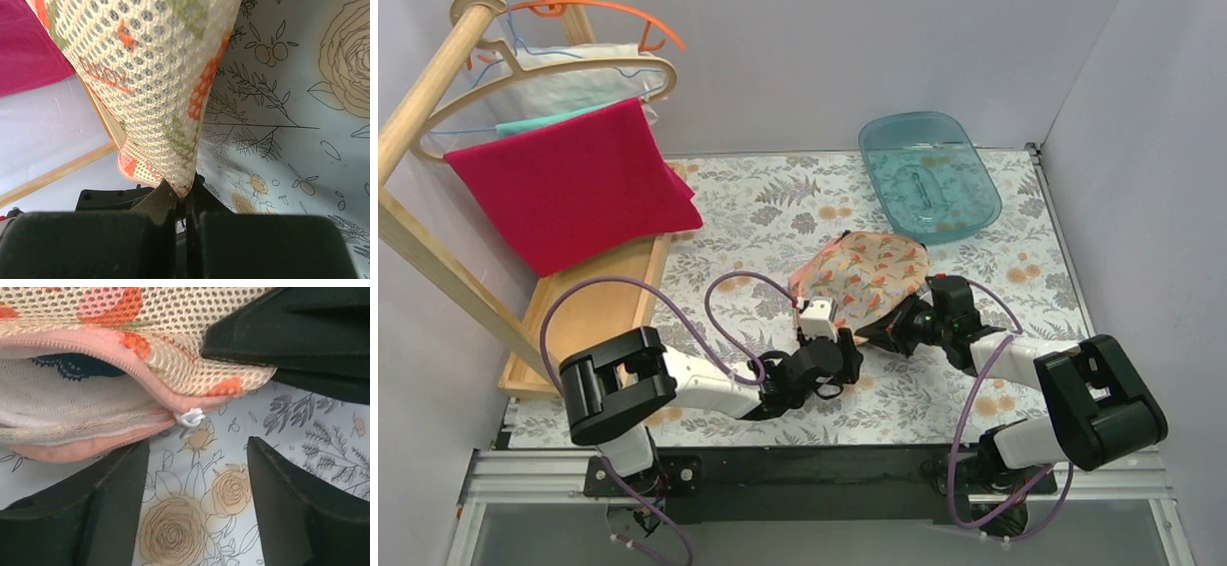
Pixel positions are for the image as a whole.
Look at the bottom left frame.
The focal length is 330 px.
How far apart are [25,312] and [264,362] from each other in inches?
3.74

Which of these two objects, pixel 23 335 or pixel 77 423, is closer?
pixel 23 335

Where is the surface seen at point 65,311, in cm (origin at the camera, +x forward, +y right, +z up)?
(13.0, -4.7, 4.5)

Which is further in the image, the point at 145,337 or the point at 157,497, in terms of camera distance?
the point at 157,497

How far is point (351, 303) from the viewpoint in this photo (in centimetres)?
11.8

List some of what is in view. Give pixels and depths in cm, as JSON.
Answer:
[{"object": "dark bra", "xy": [75, 367], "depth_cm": 13.5}, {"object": "floral table", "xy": [360, 451], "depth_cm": 24.4}]

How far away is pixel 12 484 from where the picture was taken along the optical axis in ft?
0.504

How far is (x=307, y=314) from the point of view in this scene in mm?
129

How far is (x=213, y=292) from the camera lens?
0.442ft

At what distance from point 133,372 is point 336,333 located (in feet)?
0.263

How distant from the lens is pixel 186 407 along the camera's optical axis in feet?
0.436

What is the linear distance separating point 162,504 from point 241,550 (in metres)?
0.058

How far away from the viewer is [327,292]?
13.0 cm

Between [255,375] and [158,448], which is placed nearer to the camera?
[255,375]

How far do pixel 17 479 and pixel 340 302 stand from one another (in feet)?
0.510

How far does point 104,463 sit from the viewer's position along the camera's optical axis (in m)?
0.111

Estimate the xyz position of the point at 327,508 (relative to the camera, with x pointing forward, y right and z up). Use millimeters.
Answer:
(71, 31, -17)

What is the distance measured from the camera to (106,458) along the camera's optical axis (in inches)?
4.52
